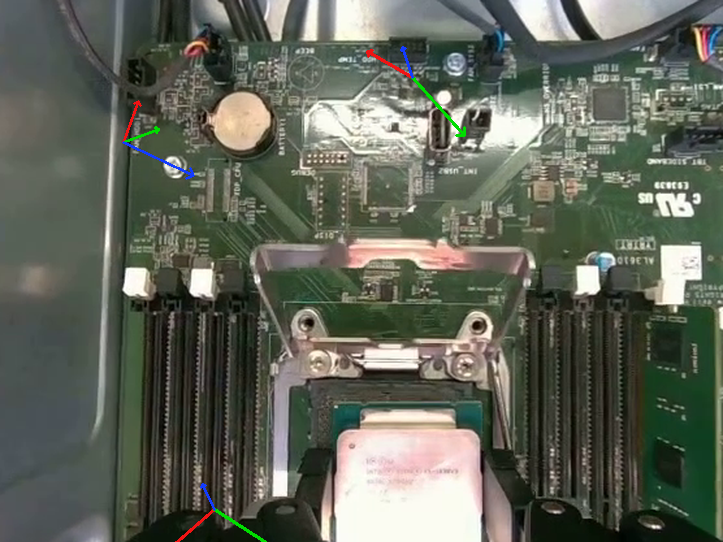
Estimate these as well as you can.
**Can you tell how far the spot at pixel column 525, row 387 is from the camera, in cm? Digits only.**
16.4

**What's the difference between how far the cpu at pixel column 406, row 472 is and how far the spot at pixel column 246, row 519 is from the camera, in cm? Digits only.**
3.7

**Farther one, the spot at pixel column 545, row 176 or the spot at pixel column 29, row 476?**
spot at pixel column 545, row 176

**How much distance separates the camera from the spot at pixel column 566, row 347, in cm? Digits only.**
16.2

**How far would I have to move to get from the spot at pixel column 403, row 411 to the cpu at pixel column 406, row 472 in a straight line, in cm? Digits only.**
1.7

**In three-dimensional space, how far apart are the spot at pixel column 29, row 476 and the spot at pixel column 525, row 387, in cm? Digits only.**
14.3

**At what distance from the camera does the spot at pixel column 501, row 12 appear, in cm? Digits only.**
14.1

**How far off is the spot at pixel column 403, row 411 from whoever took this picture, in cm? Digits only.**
15.7

